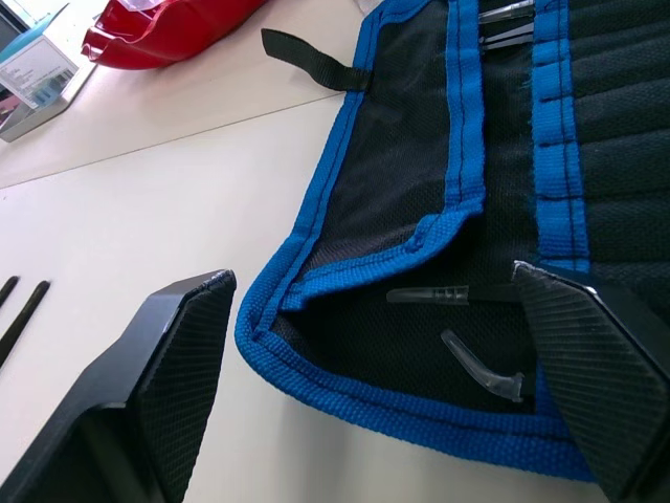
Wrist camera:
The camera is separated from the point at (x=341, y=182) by 15.4 centimetres.
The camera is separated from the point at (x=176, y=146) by 25.3 centimetres.
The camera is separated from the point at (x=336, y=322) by 11.8 centimetres.
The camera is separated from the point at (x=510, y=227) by 11.2 centimetres.
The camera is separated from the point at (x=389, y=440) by 10.0 centimetres.
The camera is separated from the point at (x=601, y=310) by 6.8 centimetres.
